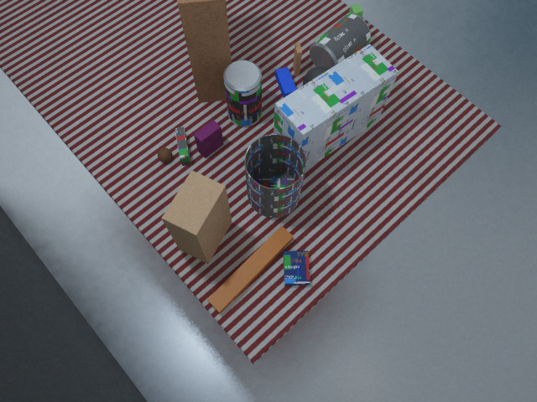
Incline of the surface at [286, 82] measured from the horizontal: 1 degree
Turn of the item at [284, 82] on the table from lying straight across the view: 73 degrees
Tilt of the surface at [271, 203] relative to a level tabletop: 89 degrees
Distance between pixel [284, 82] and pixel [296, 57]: 2.1 inches
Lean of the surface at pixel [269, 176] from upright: 90 degrees
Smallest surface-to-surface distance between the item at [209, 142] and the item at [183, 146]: 0.6 inches
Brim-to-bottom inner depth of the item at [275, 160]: 4.9 inches
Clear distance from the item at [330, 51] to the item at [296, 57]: 0.9 inches
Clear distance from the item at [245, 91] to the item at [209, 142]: 1.7 inches
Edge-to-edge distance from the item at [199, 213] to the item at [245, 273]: 1.8 inches
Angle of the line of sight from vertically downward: 23 degrees
